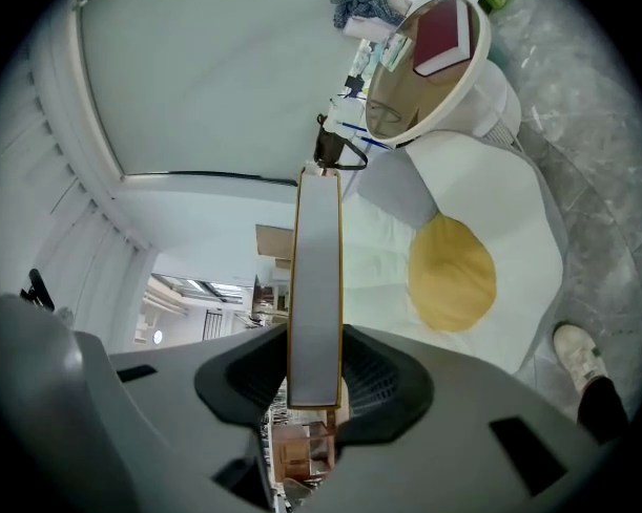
Operator: Give an estimate of the distance between the surface at [456, 317] and the surface at [351, 315]. Give it in mm.
Robot: 423 millimetres
Operator: Give an estimate of the distance between the surface at [208, 302] and the surface at [218, 136]. Give it in mm.
Robot: 6758 millimetres
Operator: Give an estimate of the distance between the surface at [453, 337] and the surface at [183, 254]. Give it in mm.
Robot: 3063 millimetres
Operator: So how much further back is the surface at [183, 254] than the surface at [218, 136], then, in mm?
Robot: 1121 millimetres
